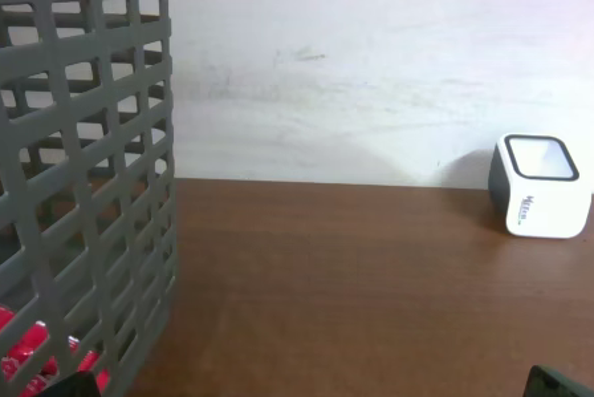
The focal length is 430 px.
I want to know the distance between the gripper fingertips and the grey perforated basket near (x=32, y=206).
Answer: 131 mm
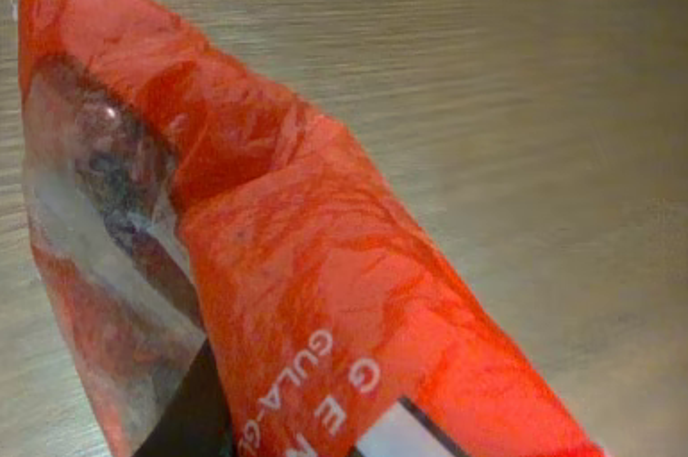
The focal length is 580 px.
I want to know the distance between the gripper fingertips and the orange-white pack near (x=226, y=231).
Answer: 34 mm
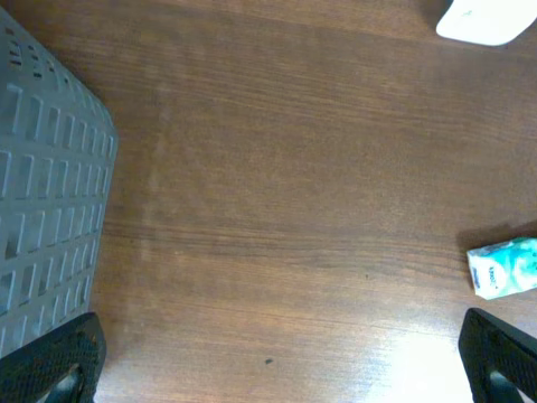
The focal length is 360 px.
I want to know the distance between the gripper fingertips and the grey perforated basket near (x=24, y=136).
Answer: 210 mm
